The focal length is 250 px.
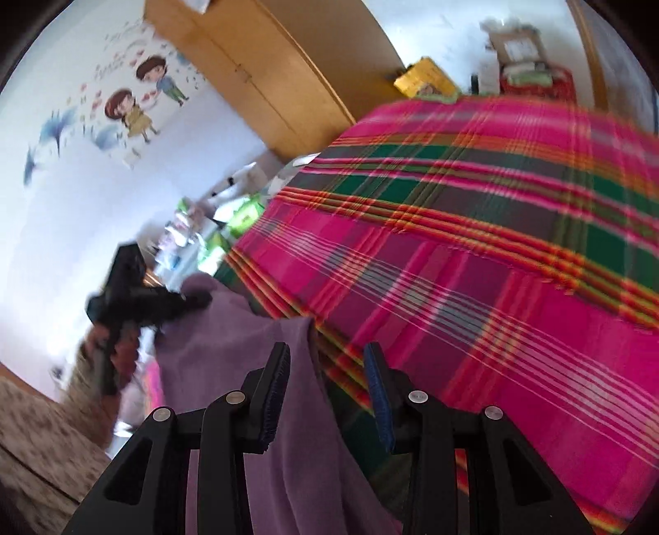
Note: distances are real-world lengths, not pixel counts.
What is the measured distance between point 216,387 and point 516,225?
299 mm

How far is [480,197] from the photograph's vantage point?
0.18 metres

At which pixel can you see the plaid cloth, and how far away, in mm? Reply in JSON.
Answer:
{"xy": [473, 268], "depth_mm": 156}

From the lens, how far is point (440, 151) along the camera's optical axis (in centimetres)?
24.5

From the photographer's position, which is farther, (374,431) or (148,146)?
(148,146)

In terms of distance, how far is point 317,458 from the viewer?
124 millimetres

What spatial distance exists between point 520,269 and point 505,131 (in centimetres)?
19.7

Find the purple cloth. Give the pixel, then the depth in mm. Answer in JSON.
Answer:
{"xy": [246, 341], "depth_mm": 220}

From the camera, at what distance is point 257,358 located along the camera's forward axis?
0.684ft

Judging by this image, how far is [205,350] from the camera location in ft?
0.80

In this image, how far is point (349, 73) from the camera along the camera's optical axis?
0.78 meters

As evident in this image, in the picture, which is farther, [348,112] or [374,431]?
[348,112]

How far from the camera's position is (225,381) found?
0.21 metres

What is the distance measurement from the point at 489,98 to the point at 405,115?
151mm

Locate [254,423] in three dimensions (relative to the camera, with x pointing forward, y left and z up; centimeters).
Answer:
(6.9, 2.4, -4.4)

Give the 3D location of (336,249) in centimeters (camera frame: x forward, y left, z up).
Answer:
(24.8, -0.6, 3.3)

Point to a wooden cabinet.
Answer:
[255,69]

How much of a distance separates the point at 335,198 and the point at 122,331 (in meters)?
0.33

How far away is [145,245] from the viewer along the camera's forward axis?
1.23m

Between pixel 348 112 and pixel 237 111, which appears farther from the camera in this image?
pixel 237 111
